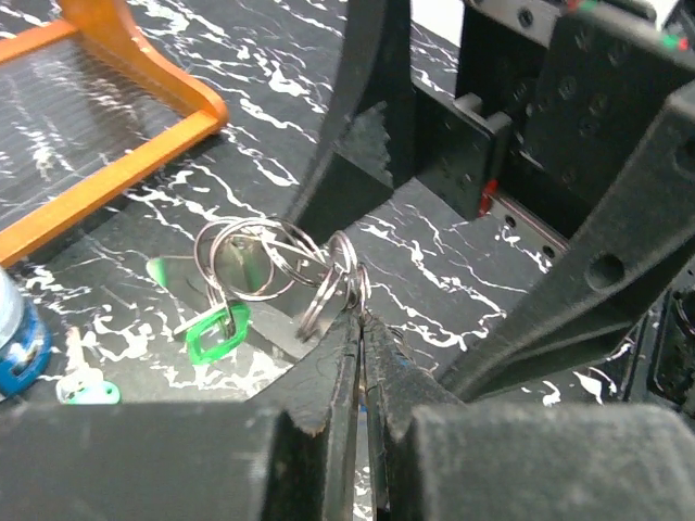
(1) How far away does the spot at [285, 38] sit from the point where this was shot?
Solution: 53.5 centimeters
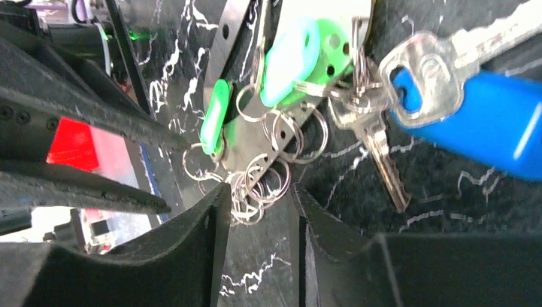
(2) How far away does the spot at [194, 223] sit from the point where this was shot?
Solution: 9.6 centimeters
